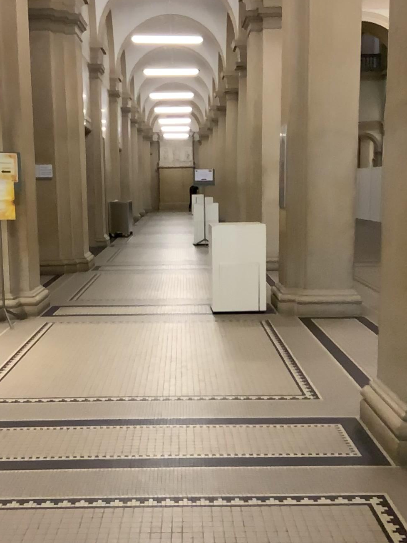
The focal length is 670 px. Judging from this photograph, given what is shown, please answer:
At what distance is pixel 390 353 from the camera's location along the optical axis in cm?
386

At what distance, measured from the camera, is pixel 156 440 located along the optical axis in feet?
12.4

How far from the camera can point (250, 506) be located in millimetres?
3028

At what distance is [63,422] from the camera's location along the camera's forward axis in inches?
160

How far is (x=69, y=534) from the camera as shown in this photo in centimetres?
276

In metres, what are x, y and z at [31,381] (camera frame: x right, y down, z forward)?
(-1.26, 0.81, 4.84)

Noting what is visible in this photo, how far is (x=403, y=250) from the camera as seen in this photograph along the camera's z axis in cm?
355

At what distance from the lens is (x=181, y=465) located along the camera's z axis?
3.46 metres

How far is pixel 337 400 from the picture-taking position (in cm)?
449

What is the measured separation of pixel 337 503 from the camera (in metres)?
3.05
